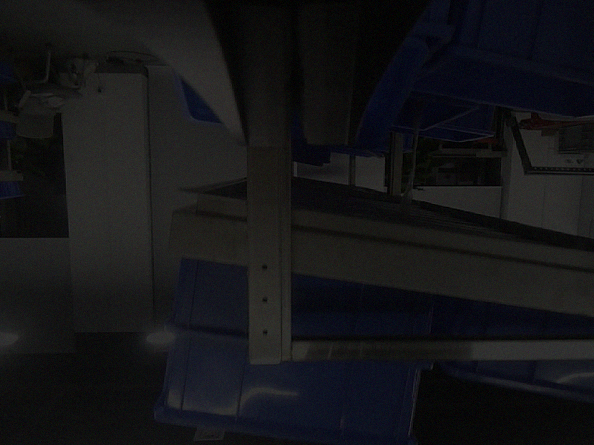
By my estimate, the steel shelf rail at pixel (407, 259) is 0.72 m from the camera.
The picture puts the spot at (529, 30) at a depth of 0.78 m.
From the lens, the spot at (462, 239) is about 0.74 m away.
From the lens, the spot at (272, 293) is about 0.68 m away.
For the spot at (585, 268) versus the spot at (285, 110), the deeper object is the spot at (585, 268).
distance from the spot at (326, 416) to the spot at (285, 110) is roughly 0.77 m
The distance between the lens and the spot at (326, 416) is 0.79 m.
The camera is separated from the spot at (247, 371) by 0.79 m.
